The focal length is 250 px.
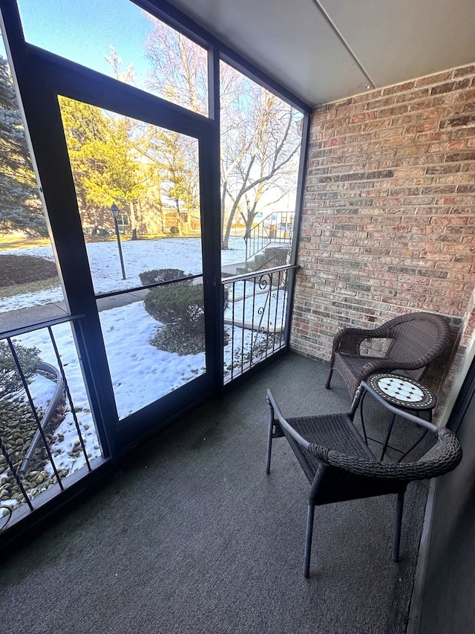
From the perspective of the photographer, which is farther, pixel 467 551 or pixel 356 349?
pixel 356 349

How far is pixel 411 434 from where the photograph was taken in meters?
1.97

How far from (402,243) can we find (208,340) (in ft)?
6.04

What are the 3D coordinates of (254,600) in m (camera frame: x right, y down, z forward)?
(0.07, 1.21, 1.09)

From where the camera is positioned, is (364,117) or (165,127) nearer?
(165,127)

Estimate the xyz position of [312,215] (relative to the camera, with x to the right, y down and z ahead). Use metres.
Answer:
(0.76, -1.03, 2.60)

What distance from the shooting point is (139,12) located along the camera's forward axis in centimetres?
126

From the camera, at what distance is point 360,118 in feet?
7.09

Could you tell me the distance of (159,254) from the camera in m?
1.60

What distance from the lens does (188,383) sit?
2078 millimetres

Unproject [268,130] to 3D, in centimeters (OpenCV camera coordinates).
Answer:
(36, -216, 295)

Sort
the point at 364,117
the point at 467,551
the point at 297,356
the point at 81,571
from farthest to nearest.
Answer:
the point at 297,356, the point at 364,117, the point at 81,571, the point at 467,551

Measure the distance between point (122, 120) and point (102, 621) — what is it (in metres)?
2.24

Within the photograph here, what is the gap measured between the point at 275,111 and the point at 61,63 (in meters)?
2.35

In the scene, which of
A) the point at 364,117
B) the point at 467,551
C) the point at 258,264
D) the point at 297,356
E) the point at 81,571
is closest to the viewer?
the point at 467,551

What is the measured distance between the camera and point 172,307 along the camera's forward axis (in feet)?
5.94

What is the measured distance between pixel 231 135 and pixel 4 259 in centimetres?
253

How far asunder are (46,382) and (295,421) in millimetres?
1526

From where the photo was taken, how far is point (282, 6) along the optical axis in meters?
1.27

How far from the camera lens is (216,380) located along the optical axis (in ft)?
7.47

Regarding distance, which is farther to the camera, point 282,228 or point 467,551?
point 282,228

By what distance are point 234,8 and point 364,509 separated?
109 inches

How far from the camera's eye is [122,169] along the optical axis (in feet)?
4.40
